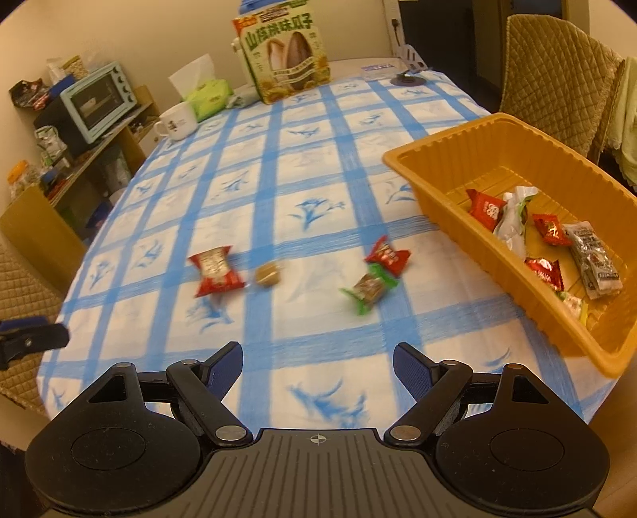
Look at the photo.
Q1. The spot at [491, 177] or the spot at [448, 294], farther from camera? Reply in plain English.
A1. Comparing the spot at [491, 177] with the spot at [448, 294], the object at greater depth is the spot at [491, 177].

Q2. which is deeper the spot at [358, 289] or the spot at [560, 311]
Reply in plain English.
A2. When the spot at [358, 289] and the spot at [560, 311] are compared by camera distance, the farther is the spot at [358, 289].

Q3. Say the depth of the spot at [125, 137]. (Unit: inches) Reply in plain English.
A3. The spot at [125, 137] is at a depth of 40.4 in.

